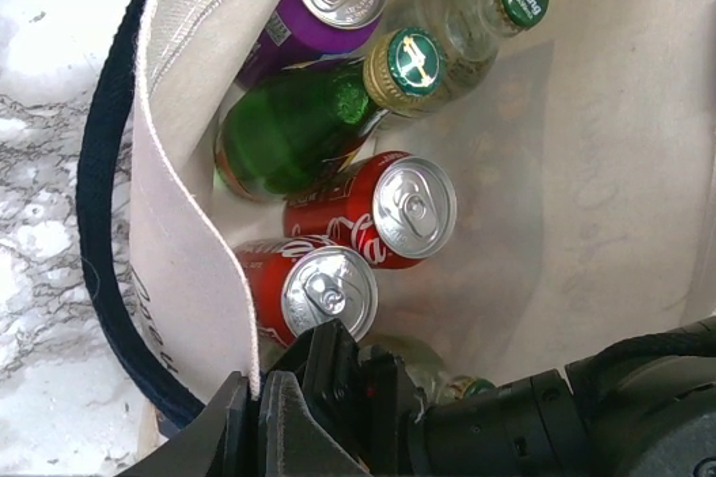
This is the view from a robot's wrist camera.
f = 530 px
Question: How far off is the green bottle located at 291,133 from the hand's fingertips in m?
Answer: 0.153

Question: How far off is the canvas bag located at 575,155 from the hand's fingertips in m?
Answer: 0.215

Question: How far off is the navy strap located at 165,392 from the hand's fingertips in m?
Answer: 0.046

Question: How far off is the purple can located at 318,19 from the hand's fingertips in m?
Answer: 0.202

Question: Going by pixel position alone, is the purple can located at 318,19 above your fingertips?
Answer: yes

